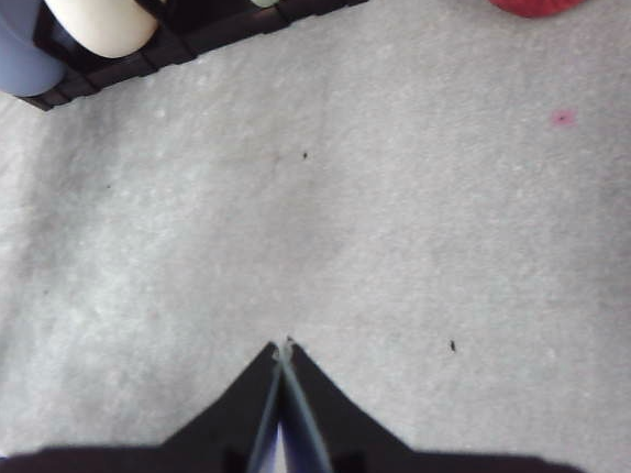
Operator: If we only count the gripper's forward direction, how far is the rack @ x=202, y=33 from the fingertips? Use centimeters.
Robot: Around 35.3 cm
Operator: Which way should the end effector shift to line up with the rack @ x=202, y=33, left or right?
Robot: Left
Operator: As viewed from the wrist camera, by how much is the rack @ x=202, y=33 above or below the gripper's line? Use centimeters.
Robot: Up: 9.6 cm
